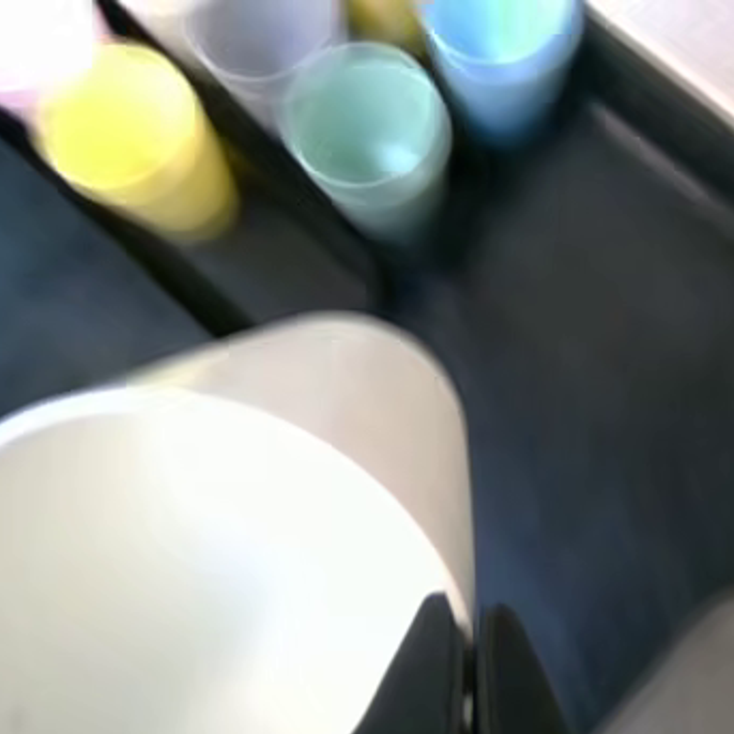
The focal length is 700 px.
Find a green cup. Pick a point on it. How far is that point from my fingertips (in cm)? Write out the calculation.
Where the fingertips would meet: at (467, 640), depth ≈ 9.7 cm
Green cup: at (362, 116), depth ≈ 34.2 cm
Forward = object depth − fingertip depth = 34.2 − 9.7 = 24.5 cm
Right of the fingertips ≈ -5.0 cm
Down from the fingertips ≈ -16.9 cm
Straight-line distance = √(forward² + right² + down²) = √(24.5² + (-5.0)² + (-16.9)²) = 30.2 cm
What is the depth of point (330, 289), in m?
0.399
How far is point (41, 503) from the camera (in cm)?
10.1
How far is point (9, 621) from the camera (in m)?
0.096
